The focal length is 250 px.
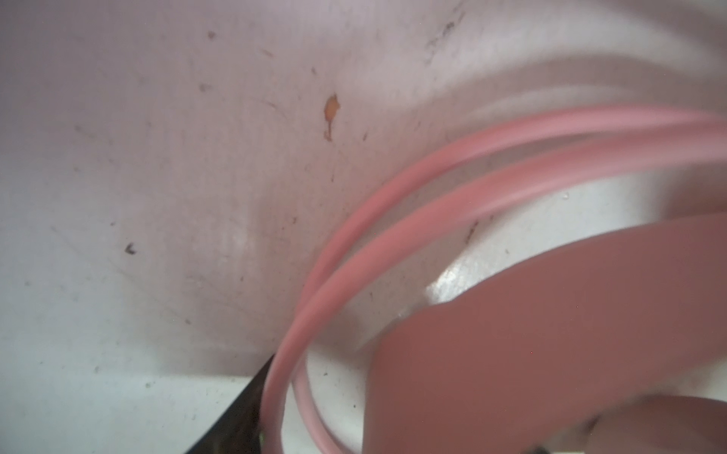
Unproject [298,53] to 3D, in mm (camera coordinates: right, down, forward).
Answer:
(-16, -39, 63)

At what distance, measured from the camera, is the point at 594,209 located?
8.6cm

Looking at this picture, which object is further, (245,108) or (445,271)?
(445,271)

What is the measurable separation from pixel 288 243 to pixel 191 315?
0.042 m

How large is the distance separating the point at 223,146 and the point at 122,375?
8.8 centimetres

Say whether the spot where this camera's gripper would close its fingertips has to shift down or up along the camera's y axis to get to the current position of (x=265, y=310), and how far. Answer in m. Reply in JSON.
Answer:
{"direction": "up", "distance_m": 0.023}

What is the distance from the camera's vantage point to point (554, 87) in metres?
0.071

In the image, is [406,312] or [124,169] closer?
[124,169]

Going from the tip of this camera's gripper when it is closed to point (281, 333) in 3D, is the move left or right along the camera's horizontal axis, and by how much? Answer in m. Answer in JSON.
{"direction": "left", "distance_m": 0.030}

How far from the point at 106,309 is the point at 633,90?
0.172m

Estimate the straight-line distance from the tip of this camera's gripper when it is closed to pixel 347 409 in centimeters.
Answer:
3.0

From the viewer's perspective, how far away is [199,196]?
0.072 m

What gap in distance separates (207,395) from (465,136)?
12.6cm

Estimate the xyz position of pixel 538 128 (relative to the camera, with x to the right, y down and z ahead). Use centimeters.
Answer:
(4.8, -2.5, 7.0)

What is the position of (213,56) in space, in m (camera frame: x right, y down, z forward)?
(-0.037, -0.038, 0.061)

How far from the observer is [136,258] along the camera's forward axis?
7.6 centimetres

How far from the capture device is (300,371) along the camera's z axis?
9.6 centimetres

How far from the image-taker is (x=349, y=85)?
0.217ft

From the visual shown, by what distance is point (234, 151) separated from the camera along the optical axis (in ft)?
0.227

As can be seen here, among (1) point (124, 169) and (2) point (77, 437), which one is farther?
(2) point (77, 437)

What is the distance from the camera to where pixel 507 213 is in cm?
8.4

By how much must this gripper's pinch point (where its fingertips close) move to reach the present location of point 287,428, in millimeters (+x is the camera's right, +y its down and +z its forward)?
(-33, 32, 15)

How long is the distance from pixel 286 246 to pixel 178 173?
34 millimetres

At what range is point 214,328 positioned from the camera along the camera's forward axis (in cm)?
8.8
